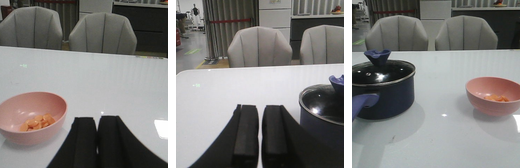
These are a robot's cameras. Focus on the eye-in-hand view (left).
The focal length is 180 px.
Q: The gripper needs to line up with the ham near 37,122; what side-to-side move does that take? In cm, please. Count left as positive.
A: 11.8
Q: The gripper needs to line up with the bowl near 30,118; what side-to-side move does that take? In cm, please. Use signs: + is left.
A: 14.0
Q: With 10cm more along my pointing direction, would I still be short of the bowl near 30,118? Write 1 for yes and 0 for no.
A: 1
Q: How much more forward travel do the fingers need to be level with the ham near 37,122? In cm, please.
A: 21.1
